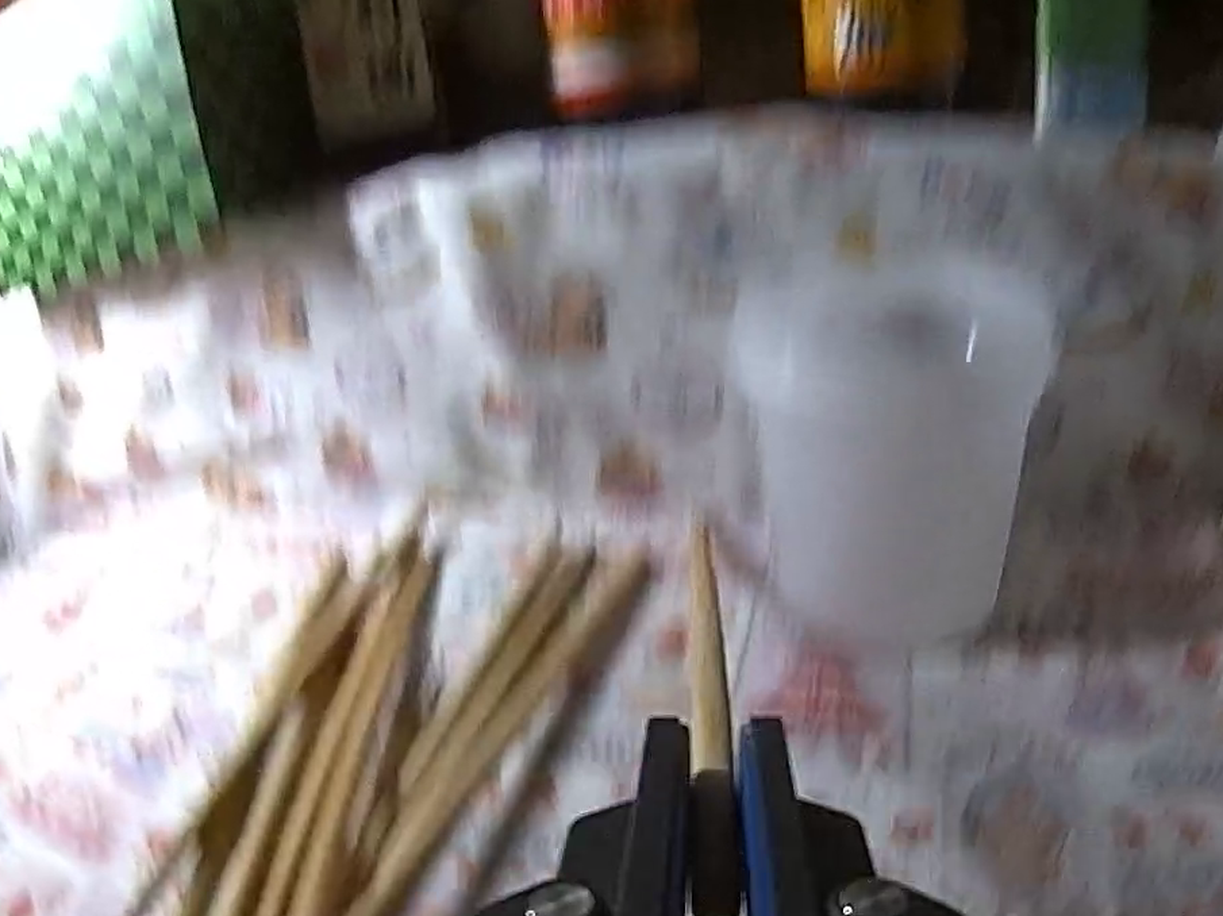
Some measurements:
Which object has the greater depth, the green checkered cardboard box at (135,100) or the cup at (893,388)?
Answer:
The green checkered cardboard box is the farther one.
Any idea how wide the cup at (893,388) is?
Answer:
Looks like 7.7 centimetres.
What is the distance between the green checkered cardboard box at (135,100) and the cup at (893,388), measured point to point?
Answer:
I get 30.3 centimetres.
